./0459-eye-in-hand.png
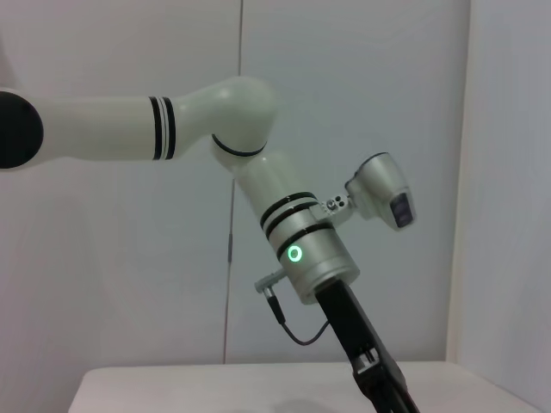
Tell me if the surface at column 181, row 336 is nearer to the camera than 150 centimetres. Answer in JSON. {"answer": true}
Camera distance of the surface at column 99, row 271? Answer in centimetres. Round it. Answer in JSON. {"answer_cm": 76}
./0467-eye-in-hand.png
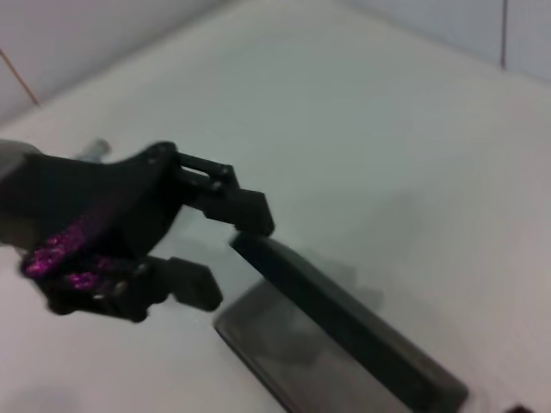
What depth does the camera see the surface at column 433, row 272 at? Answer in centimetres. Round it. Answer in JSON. {"answer_cm": 38}
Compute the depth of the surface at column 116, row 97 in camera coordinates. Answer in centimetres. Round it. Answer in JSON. {"answer_cm": 67}
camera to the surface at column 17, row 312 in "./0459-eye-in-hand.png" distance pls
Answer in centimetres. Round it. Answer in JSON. {"answer_cm": 74}
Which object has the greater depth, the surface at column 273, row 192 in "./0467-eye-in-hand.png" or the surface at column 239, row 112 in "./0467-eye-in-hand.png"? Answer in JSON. {"answer": "surface at column 239, row 112 in \"./0467-eye-in-hand.png\""}
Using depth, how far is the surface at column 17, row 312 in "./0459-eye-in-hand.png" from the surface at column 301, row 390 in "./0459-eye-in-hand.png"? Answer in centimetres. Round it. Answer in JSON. {"answer_cm": 41}
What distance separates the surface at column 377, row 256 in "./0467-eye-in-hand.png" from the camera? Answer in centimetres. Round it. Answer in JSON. {"answer_cm": 41}
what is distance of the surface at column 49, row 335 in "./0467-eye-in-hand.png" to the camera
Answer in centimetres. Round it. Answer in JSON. {"answer_cm": 43}
